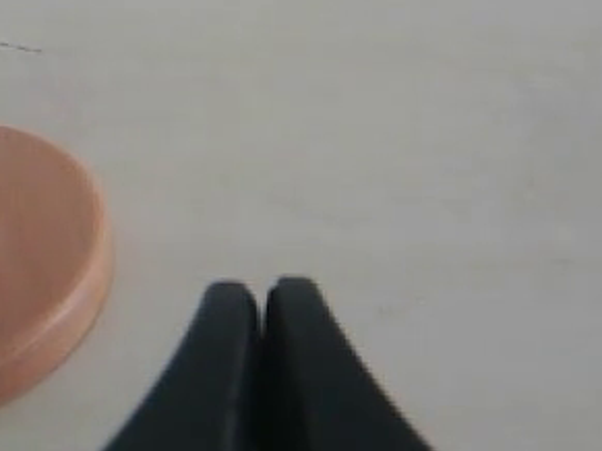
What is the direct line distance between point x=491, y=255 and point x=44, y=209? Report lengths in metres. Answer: 0.159
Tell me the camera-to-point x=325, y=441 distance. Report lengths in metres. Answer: 0.085
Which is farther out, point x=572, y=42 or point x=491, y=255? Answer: point x=572, y=42
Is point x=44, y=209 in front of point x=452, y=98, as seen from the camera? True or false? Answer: true
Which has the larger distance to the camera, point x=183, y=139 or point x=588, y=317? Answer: point x=183, y=139
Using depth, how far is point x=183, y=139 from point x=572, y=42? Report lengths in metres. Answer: 0.188
